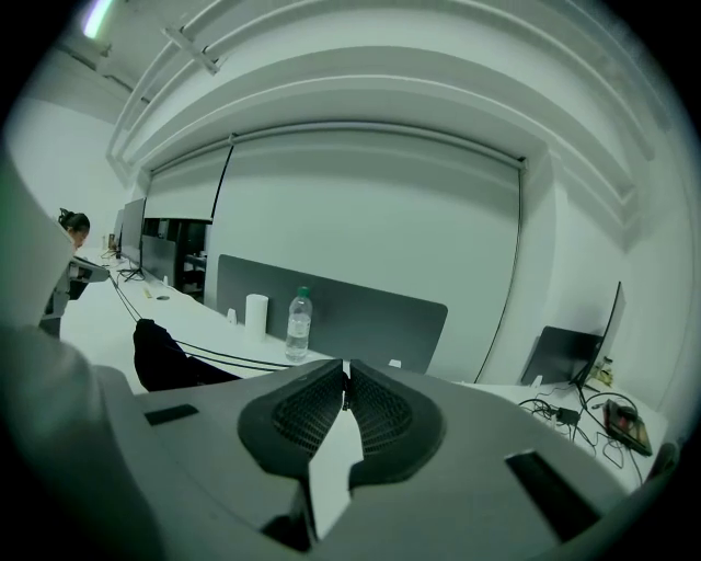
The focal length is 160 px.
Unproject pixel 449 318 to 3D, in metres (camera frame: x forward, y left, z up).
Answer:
(0.654, -0.444, -0.174)

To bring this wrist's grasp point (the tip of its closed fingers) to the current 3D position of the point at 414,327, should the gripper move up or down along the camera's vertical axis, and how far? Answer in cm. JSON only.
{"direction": "down", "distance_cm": 8.2}

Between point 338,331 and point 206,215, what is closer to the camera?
point 338,331

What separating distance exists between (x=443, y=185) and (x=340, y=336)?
74.8 cm

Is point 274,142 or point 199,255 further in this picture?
point 199,255

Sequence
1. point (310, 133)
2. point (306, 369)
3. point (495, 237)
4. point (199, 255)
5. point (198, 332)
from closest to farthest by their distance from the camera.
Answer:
point (306, 369) < point (198, 332) < point (495, 237) < point (310, 133) < point (199, 255)

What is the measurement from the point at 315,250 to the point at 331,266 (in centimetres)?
10.5

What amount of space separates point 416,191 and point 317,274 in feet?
1.899

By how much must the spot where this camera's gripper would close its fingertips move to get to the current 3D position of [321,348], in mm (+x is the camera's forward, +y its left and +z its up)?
(388, 78, -168)

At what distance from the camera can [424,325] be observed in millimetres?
430

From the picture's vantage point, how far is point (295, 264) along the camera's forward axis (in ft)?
2.509

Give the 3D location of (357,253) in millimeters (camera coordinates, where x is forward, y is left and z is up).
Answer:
(707, -39, 108)

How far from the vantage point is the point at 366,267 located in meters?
0.704

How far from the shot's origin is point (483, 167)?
22.50 inches

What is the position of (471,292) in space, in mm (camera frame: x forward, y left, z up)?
(629, -538, -58)

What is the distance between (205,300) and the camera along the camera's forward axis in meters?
0.921

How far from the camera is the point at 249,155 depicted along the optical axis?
795 millimetres

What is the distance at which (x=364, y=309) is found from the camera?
17.92 inches

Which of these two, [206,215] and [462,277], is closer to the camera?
[462,277]

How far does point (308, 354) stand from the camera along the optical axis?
1.605 ft

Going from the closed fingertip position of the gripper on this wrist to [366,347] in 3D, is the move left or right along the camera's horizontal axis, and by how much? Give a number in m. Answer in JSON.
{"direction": "right", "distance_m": 0.059}

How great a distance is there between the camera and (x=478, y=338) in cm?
63.4

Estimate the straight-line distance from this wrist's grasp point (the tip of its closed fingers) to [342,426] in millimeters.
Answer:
290

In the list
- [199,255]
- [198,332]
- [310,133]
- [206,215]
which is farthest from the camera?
[199,255]

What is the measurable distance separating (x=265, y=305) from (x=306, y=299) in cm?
15.6

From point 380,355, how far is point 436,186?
2.349 ft

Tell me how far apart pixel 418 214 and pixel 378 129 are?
0.478m
